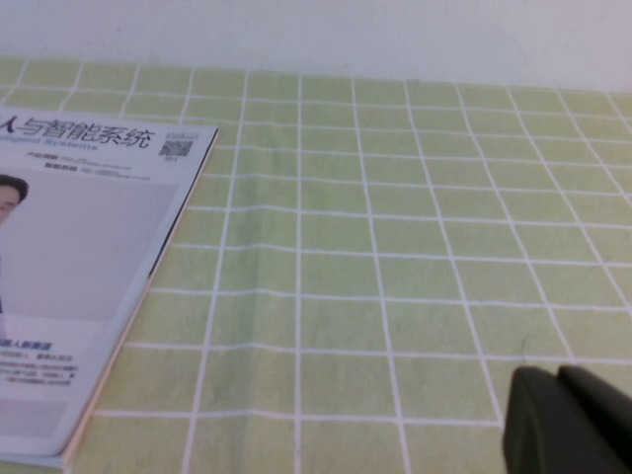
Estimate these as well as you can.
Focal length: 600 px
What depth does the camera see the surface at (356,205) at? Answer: approximately 418 mm
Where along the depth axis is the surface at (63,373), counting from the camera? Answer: approximately 289 mm
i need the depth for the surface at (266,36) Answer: approximately 548 mm
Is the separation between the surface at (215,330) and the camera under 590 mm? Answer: yes
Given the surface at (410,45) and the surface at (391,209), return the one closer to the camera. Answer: the surface at (391,209)
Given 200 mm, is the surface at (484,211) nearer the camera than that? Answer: no
